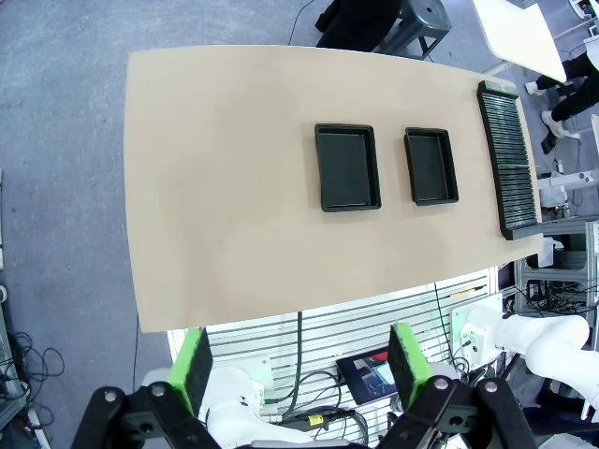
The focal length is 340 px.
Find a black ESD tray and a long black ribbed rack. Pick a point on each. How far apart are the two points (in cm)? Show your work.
Black ESD tray: pixel (346, 152), depth ≈ 73.5 cm
Long black ribbed rack: pixel (517, 206), depth ≈ 86.9 cm
Difference across the image ≈ 56.1 cm
Depth difference = 86.9 - 73.5 = 13.4 cm
Distance = √(difference across the image² + depth difference²) = √(56.1² + 13.4²) = 57.7 cm
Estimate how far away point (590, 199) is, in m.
2.611
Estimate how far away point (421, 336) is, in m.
0.935
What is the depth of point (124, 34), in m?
1.359
